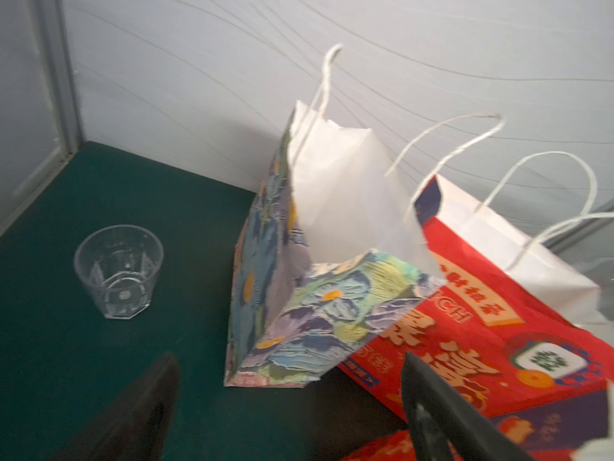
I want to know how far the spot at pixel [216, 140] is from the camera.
489 millimetres
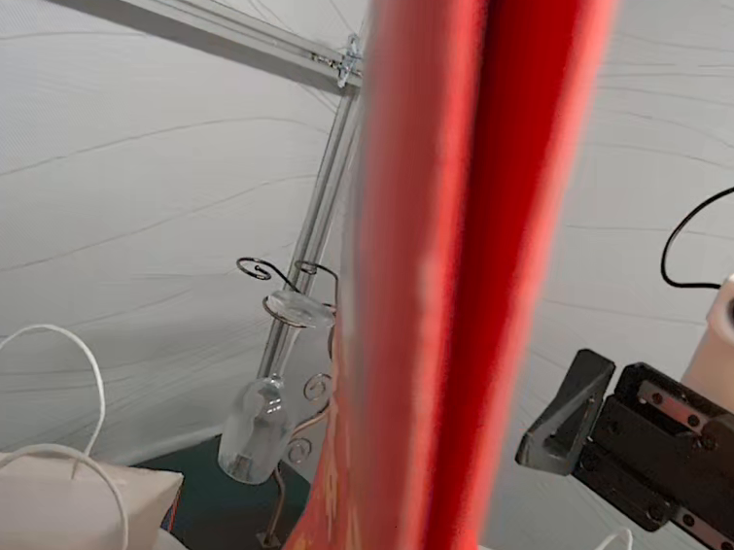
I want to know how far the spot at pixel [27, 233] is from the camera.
660 millimetres
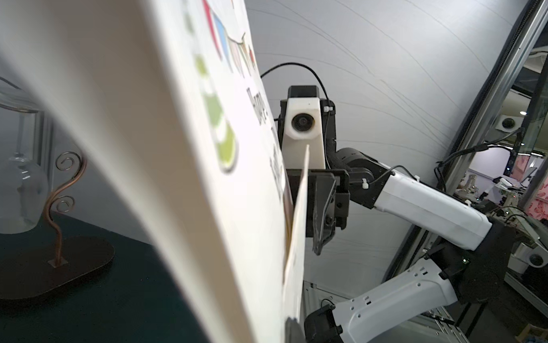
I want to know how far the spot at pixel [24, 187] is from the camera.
385 millimetres
